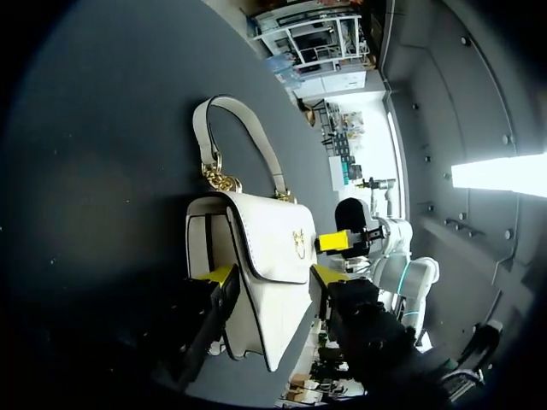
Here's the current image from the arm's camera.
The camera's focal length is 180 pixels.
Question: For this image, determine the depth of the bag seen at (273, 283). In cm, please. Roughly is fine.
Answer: 13 cm.

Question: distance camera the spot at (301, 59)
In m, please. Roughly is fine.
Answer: 2.88 m.

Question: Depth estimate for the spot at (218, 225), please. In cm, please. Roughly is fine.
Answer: 11 cm.

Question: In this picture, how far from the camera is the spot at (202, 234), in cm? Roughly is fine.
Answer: 11 cm.

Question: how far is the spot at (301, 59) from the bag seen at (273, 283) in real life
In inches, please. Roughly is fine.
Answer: 164 in.

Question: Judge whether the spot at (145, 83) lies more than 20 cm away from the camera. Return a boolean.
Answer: False

